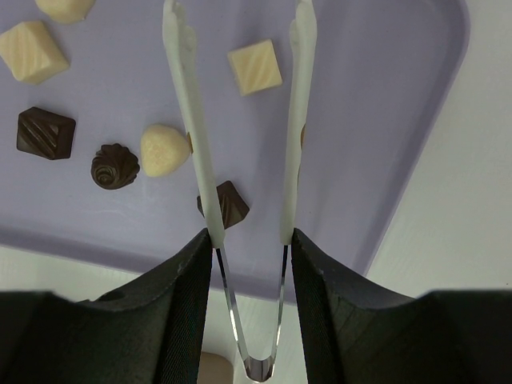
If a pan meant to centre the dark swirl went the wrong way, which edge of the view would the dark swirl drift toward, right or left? Left
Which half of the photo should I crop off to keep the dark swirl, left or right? Right
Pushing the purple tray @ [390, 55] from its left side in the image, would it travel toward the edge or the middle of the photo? The edge
